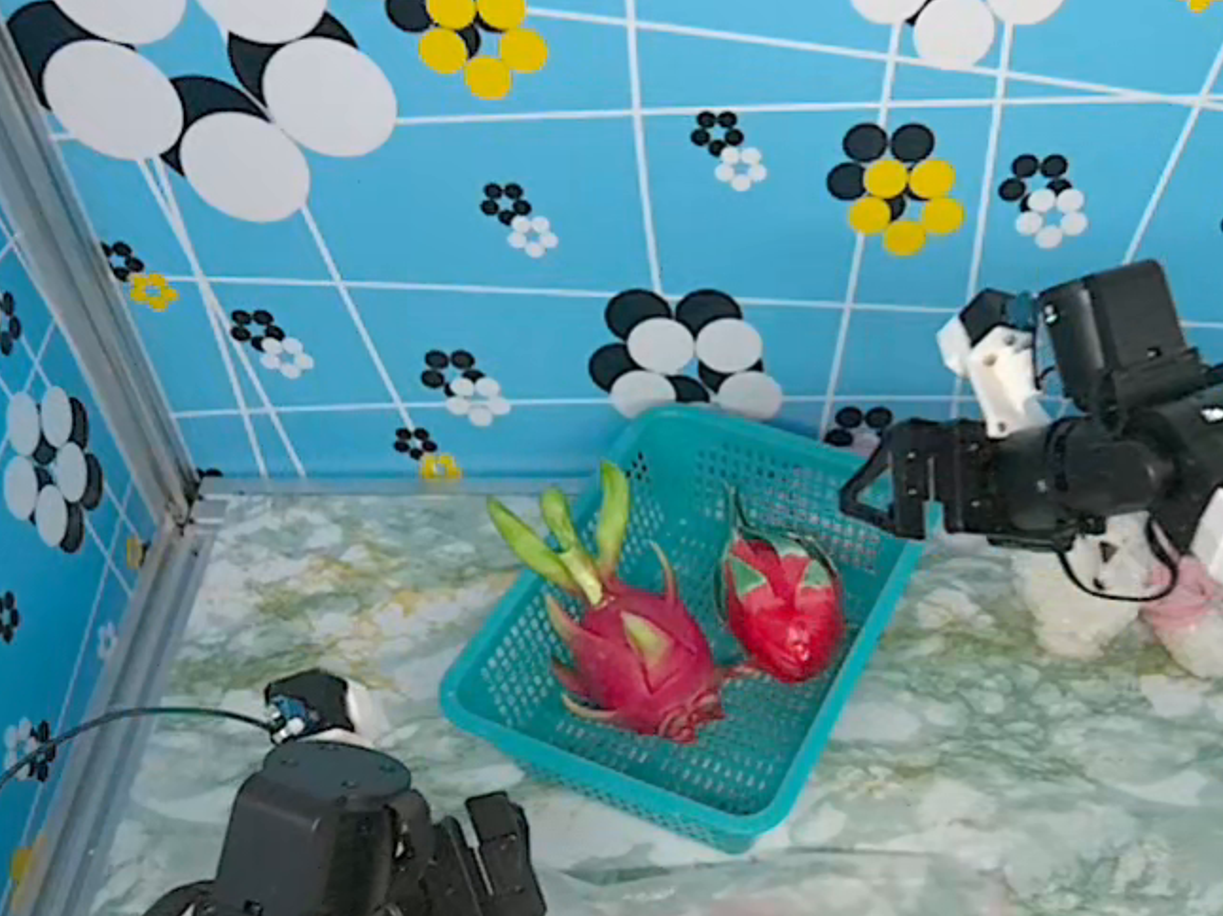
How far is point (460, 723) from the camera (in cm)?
94.7
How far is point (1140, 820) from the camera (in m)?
1.022
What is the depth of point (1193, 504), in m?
0.639
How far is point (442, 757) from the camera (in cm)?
105.0
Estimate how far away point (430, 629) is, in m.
1.127
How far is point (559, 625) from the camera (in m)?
0.996
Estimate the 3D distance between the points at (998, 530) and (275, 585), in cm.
65.5
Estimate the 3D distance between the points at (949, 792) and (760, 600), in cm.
20.1
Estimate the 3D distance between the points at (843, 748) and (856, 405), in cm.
32.2
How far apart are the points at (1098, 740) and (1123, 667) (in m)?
0.075
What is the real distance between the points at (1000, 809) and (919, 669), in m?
0.140
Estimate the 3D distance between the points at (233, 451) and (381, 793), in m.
0.806
